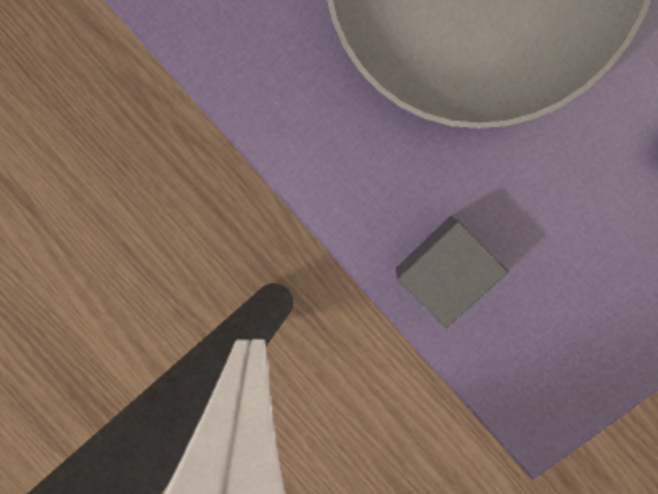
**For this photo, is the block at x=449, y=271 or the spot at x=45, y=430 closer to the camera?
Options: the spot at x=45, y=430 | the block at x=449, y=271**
the block at x=449, y=271

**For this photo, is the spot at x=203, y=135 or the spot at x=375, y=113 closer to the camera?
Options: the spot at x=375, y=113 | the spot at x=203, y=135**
the spot at x=375, y=113

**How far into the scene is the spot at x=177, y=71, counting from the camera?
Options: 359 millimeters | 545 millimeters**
359 millimeters

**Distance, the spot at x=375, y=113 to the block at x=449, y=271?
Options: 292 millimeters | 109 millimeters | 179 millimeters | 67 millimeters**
109 millimeters

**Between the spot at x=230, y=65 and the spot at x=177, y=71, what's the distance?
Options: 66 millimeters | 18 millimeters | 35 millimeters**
35 millimeters

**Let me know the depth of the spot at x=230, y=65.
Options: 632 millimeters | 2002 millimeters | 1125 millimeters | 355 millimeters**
355 millimeters

